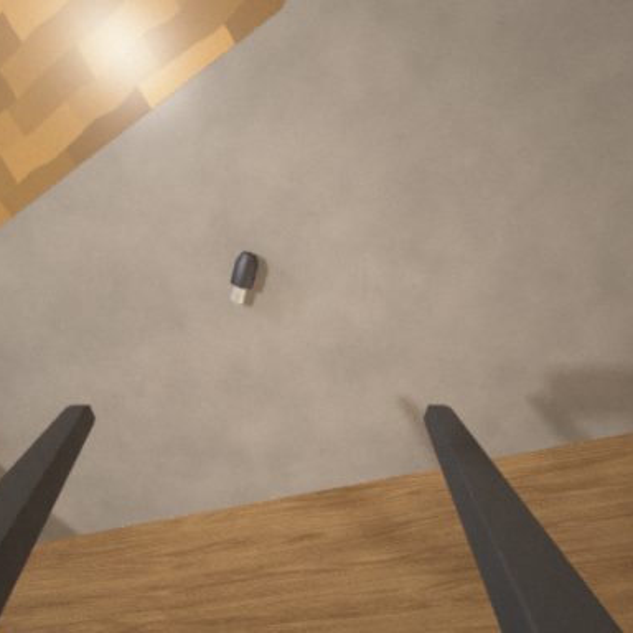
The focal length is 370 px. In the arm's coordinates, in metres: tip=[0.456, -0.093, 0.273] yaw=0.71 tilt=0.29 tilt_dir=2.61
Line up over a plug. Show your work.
Plug: pixel (243, 276)
Spot straight below the gripper: (298, 265)
Gap right in the image ≈ -0.037 m
Gap up in the image ≈ -0.005 m
Image right, in the arm's axes = (cos(yaw), sin(yaw)) = (cos(0.71), sin(0.71)) = (0.758, 0.652)
Image up, in the arm's axes = (-sin(yaw), cos(yaw)) = (-0.652, 0.758)
Move = gap right × image right + gap up × image up = -0.037 × (0.758, 0.652) + (-0.005) × (-0.652, 0.758) = (-0.025, -0.028) m
New position = tip + move = (0.456, -0.093) + (-0.025, -0.028) = (0.431, -0.121) m
Distance to move = √((-0.025)² + (-0.028)²) = 0.038 m
Lined up to begin with (within 0.02 m)? 0.038 ≥ 0.02, so no
